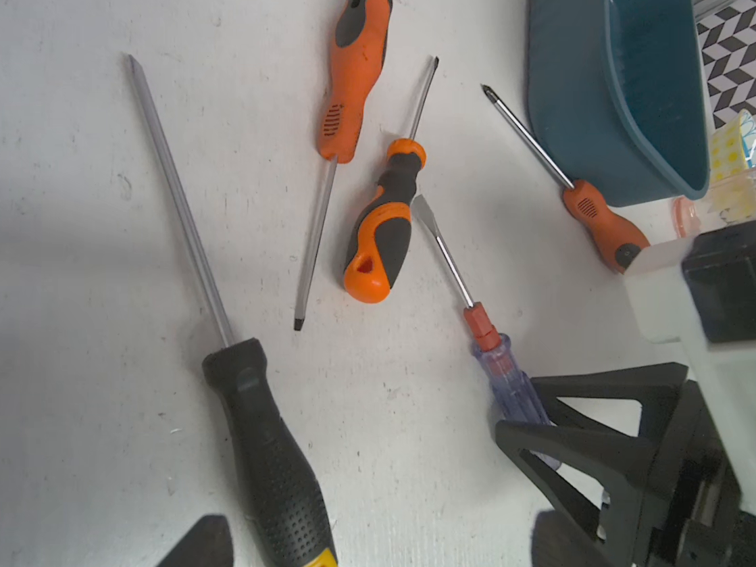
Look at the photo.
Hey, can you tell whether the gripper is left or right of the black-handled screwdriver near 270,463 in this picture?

right

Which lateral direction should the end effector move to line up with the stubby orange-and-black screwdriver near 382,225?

right

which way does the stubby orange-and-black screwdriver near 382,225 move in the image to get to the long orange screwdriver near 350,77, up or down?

up

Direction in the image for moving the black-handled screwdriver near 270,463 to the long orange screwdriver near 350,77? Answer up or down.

up

